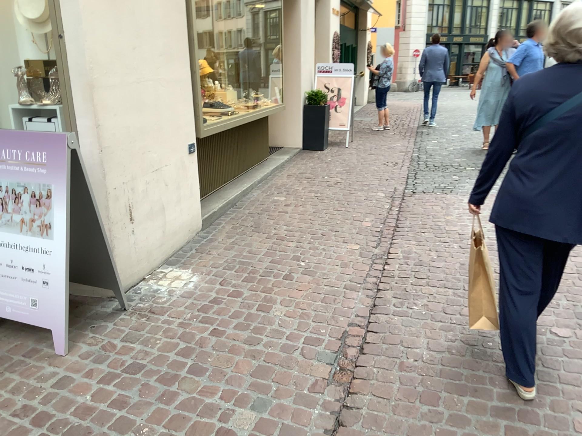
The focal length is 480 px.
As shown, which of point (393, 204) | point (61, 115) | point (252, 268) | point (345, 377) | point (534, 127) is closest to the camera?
point (534, 127)

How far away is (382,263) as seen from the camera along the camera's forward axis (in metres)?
3.52

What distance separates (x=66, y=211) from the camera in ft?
7.74

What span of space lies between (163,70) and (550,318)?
2880 mm

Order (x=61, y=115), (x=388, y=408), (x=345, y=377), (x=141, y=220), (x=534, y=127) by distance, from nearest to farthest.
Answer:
1. (x=534, y=127)
2. (x=388, y=408)
3. (x=345, y=377)
4. (x=61, y=115)
5. (x=141, y=220)

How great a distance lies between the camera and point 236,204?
4.86 meters

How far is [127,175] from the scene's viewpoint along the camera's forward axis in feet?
9.78

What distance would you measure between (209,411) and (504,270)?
1393 millimetres

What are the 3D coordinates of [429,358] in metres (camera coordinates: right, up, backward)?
(0.71, -0.69, -2.38)

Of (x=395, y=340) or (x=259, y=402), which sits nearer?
(x=259, y=402)

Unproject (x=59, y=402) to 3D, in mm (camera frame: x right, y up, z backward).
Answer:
(-990, -802, -2107)

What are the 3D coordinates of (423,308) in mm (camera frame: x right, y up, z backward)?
(808, -536, -2855)

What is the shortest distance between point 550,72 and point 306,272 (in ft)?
6.58

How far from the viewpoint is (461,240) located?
385 cm

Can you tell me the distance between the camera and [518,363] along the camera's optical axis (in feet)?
6.84

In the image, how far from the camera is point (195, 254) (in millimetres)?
3676

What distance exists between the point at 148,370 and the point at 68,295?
0.85m

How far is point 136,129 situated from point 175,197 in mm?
723

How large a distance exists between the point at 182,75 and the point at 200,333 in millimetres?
1965

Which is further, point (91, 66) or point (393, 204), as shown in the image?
point (393, 204)

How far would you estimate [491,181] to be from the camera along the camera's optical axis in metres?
2.09

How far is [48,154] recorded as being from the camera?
93.7 inches

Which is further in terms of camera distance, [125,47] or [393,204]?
[393,204]
